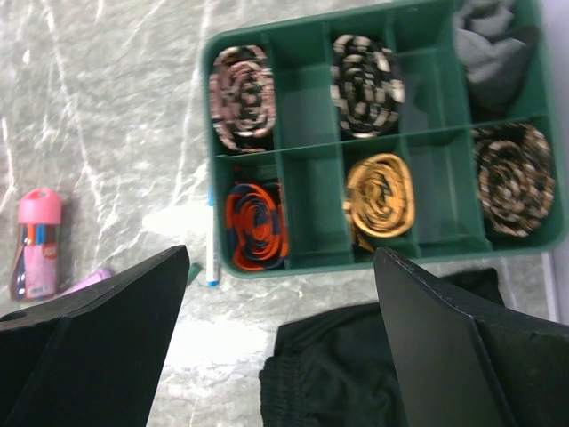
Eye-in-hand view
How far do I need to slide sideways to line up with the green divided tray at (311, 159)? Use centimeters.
Right 2.6 cm

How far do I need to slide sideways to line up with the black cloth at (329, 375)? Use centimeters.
Right 4.4 cm

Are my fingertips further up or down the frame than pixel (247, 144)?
Down

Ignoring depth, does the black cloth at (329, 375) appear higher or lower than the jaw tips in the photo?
Lower

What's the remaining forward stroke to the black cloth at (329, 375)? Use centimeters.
1.8 cm

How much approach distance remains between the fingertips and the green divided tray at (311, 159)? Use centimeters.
21.5 cm

